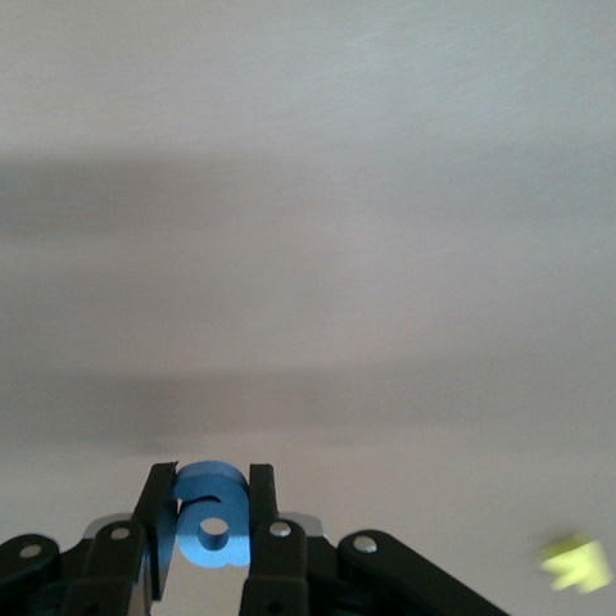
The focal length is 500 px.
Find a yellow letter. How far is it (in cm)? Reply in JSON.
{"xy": [575, 565], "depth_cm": 26.4}
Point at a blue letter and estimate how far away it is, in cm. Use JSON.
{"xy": [209, 515], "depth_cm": 14.8}
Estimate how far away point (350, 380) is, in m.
0.23
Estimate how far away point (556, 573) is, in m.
0.27
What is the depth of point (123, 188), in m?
0.20
